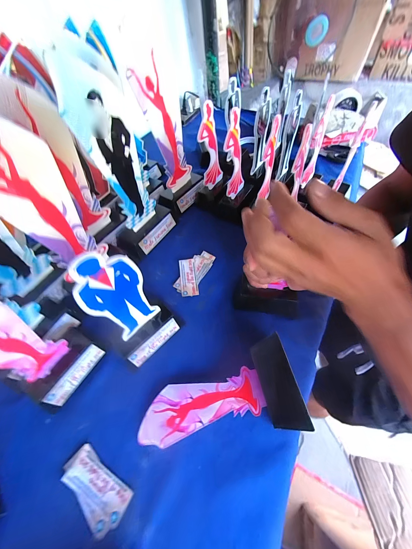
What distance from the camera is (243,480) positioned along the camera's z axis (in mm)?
258

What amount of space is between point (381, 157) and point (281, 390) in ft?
7.512

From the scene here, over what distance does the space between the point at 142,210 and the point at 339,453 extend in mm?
1305

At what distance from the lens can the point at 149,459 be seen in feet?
0.922

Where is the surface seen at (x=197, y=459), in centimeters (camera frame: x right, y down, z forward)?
(-0.8, 22.0, 27.5)

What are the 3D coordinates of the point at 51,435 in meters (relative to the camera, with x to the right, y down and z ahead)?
(-0.198, 0.206, 0.305)

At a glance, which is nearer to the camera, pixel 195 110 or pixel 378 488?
pixel 378 488

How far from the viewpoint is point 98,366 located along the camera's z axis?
0.344 metres

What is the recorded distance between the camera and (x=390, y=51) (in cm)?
151.5

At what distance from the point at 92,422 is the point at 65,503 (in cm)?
7.3

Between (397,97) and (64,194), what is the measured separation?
2657 millimetres

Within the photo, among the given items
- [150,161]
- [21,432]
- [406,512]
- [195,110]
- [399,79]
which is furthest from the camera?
[399,79]

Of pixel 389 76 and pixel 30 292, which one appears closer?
pixel 30 292

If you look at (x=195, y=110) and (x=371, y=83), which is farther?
(x=371, y=83)

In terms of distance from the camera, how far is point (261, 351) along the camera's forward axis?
281 mm

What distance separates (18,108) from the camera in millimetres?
271

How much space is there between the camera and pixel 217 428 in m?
0.286

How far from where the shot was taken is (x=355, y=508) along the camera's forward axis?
0.594 meters

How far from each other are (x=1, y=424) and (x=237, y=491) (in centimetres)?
31.9

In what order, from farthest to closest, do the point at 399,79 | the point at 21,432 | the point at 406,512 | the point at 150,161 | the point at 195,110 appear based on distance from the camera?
the point at 399,79 > the point at 195,110 > the point at 150,161 > the point at 406,512 > the point at 21,432

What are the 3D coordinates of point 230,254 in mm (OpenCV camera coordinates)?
(52, -43, 431)

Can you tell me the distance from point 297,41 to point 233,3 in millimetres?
885

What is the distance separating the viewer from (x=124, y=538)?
9.67 inches
